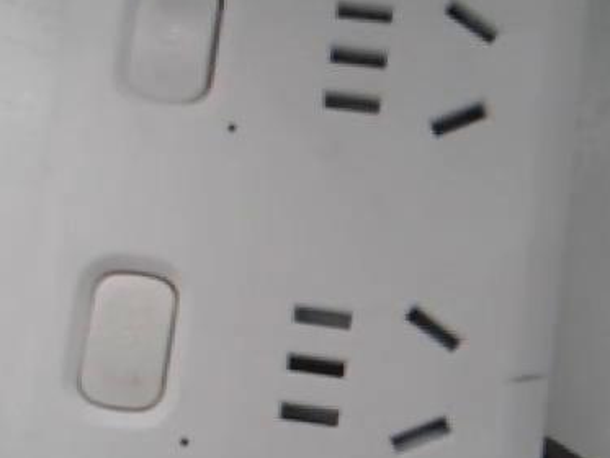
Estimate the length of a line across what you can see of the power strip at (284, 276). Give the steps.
Physical size ≈ 6.5 cm
Edges: (36, 250), (555, 305)
Size in the image = √((555 − 36)² + (305 − 250)²) = 522 px
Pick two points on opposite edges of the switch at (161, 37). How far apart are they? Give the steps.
Physical size ≈ 1.1 cm
Edges: (132, 33), (213, 46)
Size in the image = √((213 − 132)² + (46 − 33)²) = 82 px
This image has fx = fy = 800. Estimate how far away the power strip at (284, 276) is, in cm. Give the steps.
Distance from the camera = focal length × physical size / size in the image = 800 × 6.5 / 522 = 10.0 cm
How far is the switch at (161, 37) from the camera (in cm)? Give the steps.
Distance from the camera = focal length × physical size / size in the image = 800 × 1.1 / 82 = 10.7 cm
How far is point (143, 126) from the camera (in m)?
0.104
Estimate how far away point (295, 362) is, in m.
0.098
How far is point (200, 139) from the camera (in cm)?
10.4
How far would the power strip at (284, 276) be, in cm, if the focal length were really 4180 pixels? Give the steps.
Distance from the camera = focal length × physical size / size in the image = 4180 × 6.5 / 522 = 52.0 cm
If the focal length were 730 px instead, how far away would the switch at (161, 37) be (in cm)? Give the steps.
Distance from the camera = focal length × physical size / size in the image = 730 × 1.1 / 82 = 9.8 cm
